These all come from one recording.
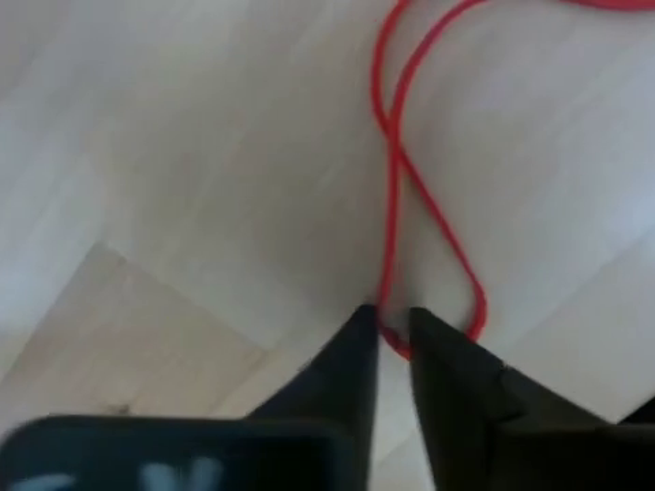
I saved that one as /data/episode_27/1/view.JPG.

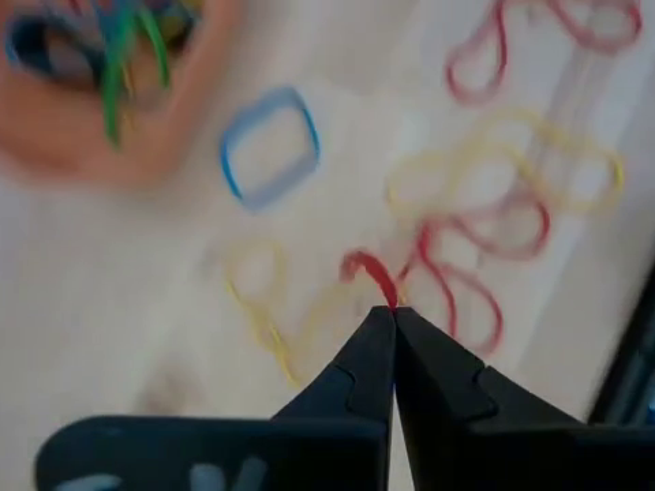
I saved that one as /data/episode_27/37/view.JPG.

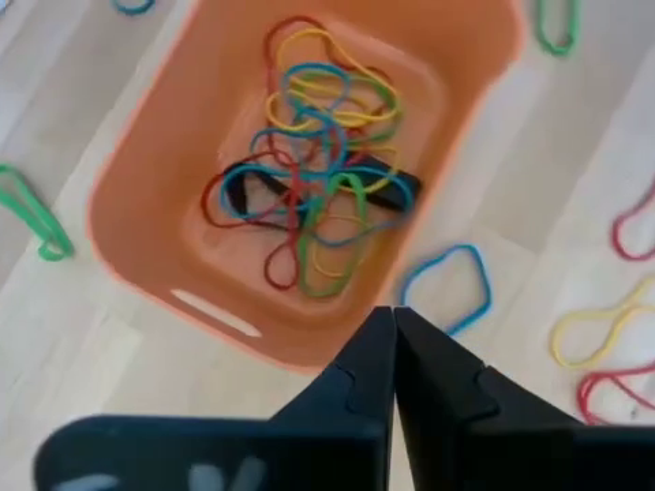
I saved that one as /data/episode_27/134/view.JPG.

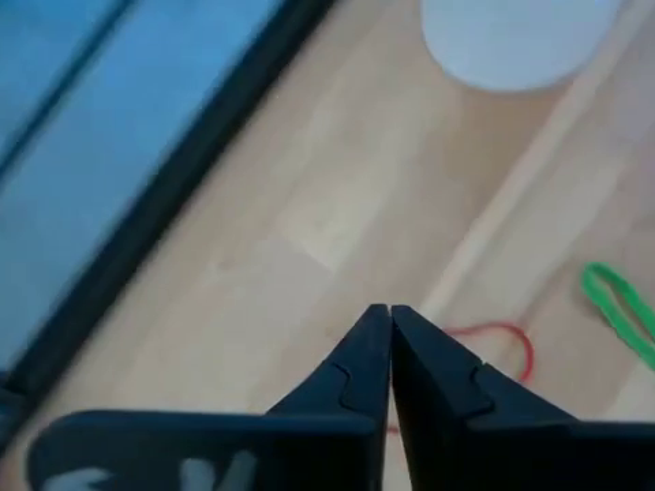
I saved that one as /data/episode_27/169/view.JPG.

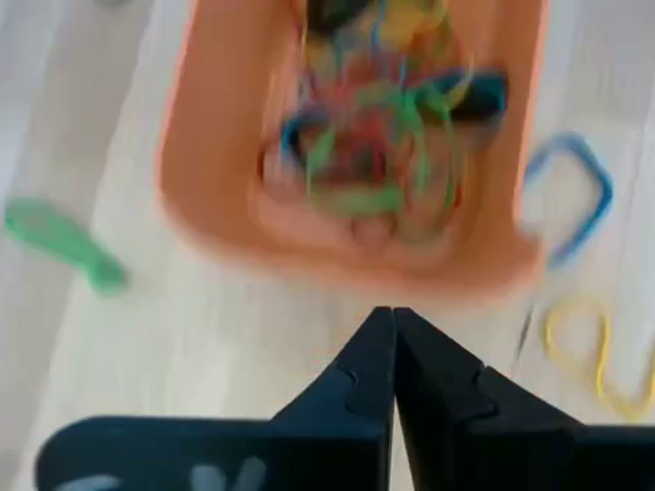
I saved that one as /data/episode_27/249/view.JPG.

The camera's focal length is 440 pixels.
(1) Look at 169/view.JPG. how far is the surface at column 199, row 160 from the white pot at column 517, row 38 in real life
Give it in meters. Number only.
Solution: 0.193
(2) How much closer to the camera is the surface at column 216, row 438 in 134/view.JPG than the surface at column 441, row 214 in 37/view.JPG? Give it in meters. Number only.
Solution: 0.215
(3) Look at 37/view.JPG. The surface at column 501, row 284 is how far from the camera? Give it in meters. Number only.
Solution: 0.248
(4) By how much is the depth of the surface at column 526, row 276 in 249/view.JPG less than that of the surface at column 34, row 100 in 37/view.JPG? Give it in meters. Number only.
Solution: 0.103
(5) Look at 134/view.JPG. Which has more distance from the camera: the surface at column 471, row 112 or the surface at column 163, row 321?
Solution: surface at column 163, row 321
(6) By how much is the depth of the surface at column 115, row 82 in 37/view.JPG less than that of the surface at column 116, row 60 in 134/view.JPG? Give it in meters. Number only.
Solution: 0.041
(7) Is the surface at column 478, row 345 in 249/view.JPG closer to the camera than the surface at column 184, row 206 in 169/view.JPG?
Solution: yep
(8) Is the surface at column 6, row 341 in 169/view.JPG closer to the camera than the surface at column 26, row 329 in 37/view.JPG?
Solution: nope
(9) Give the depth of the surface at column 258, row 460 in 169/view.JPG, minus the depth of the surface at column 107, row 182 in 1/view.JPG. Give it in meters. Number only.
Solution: -0.049
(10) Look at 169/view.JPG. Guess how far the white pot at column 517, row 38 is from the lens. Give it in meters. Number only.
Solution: 0.240
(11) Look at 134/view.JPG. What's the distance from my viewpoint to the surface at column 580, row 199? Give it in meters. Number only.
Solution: 0.270
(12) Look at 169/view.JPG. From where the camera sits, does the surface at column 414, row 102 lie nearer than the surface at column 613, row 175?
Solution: nope
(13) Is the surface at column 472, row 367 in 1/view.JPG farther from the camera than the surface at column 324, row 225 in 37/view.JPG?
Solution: nope
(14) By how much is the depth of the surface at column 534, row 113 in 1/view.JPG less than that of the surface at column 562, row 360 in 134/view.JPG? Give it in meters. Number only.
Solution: 0.183
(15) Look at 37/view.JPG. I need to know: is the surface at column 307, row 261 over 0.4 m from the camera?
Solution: nope
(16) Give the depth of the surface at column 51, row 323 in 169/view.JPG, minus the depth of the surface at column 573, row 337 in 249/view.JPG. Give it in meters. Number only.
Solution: 0.036
